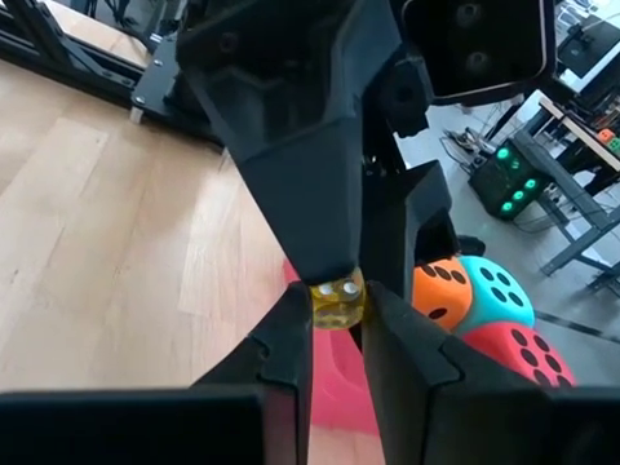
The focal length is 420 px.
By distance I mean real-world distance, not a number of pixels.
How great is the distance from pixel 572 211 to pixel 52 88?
3.645 meters

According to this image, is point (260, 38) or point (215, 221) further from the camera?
point (215, 221)

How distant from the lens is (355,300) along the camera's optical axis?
4.04 inches

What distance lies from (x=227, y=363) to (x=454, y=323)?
357 millimetres

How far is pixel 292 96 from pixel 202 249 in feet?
0.902

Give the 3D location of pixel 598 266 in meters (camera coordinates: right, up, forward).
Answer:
(2.165, -0.257, 3.180)

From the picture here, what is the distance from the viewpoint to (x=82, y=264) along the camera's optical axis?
11.69 inches

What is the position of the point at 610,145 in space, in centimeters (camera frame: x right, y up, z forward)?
(217.6, 63.3, 306.6)

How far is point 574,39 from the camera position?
3490 mm

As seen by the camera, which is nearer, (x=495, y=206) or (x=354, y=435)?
(x=354, y=435)

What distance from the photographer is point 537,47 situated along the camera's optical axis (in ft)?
0.485

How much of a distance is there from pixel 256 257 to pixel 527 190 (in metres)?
3.320

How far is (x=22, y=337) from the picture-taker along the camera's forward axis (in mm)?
243

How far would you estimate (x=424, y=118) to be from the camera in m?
0.167

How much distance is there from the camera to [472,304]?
0.385 m

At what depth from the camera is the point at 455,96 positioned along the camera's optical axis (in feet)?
0.559

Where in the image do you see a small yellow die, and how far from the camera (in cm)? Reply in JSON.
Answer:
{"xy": [337, 304], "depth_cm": 10.2}

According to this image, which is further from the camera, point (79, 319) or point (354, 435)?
point (354, 435)
